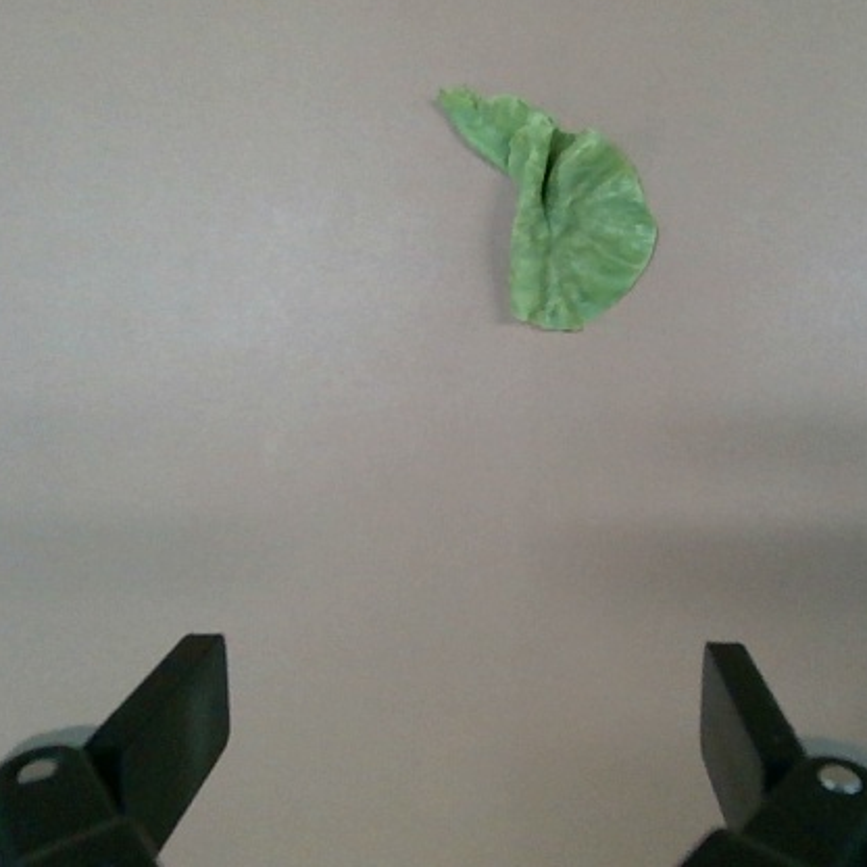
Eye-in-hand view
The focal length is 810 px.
### How big is the gap between the gripper tips and the green lettuce leaf at 582,232?
approximately 30.9 centimetres

